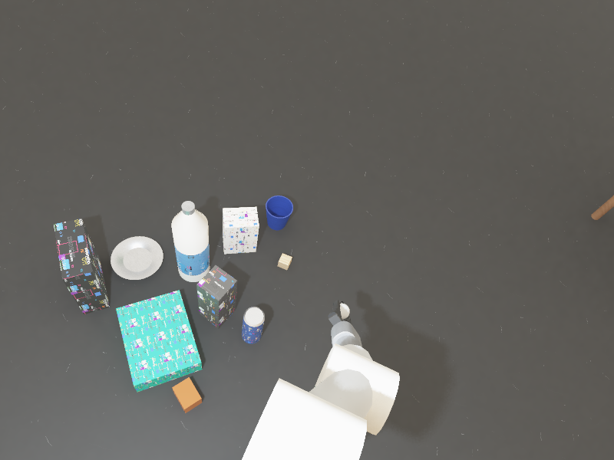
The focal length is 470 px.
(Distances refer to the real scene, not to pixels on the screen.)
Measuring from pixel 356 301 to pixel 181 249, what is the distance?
52.4 cm

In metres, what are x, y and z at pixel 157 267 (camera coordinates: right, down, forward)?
(-0.419, 0.105, 1.326)

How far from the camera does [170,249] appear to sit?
4.522 feet

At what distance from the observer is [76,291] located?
1.131m

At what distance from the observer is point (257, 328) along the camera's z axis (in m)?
1.171

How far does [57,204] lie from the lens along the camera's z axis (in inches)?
55.17

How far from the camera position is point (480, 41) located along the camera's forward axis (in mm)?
2208

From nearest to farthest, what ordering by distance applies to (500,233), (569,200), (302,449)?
(302,449) → (500,233) → (569,200)

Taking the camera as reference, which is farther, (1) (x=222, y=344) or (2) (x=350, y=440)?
(1) (x=222, y=344)

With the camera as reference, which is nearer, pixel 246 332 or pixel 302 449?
pixel 302 449

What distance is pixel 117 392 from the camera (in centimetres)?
114.9

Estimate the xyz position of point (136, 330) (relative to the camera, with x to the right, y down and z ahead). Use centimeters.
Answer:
(-42.6, 25.0, 117.7)

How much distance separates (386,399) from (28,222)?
46.33 inches

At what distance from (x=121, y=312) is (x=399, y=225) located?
883 millimetres

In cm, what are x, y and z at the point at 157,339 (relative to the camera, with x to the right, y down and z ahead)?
(-37.1, 27.2, 117.3)

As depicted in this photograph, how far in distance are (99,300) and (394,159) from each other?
42.51 inches

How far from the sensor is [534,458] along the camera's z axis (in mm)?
1217

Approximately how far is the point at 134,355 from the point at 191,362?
137mm

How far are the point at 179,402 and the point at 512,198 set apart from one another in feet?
4.266

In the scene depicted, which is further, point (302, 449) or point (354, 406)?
point (354, 406)

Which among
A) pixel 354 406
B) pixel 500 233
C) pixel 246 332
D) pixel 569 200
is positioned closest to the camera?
pixel 354 406

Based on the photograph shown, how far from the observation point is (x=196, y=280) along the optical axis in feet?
4.359

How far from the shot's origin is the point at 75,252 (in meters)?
1.106
